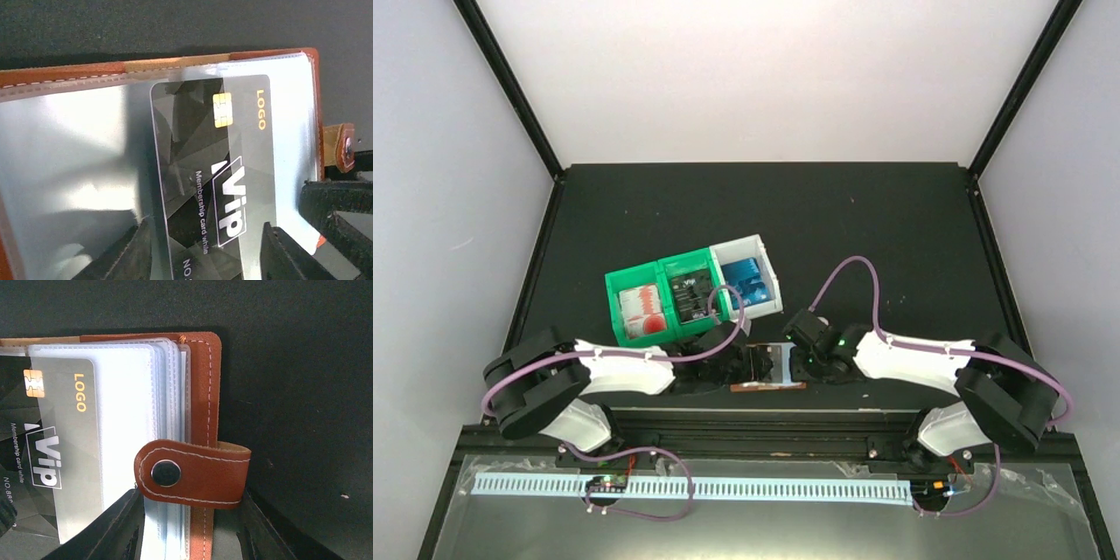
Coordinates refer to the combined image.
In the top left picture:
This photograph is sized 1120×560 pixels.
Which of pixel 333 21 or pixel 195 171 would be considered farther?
pixel 333 21

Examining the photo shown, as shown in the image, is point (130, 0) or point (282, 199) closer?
point (130, 0)

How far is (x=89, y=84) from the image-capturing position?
0.276 ft

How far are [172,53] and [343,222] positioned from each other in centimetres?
9.7

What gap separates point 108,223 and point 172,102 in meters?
0.04

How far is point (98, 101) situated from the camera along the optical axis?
0.08 metres

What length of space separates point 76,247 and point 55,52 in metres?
0.06

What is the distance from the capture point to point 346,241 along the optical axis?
11.7cm

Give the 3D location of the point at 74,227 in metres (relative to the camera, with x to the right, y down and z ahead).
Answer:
(-0.031, 0.024, 0.084)

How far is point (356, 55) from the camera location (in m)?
0.17

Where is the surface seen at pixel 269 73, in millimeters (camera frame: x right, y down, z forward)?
(32, -26, 115)

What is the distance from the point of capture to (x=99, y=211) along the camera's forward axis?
8.8 centimetres

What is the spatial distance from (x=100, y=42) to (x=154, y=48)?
19mm

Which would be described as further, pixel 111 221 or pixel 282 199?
pixel 282 199

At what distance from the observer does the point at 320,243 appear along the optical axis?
15.7 cm

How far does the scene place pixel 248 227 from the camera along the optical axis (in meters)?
0.12

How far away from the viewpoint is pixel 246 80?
0.11 meters
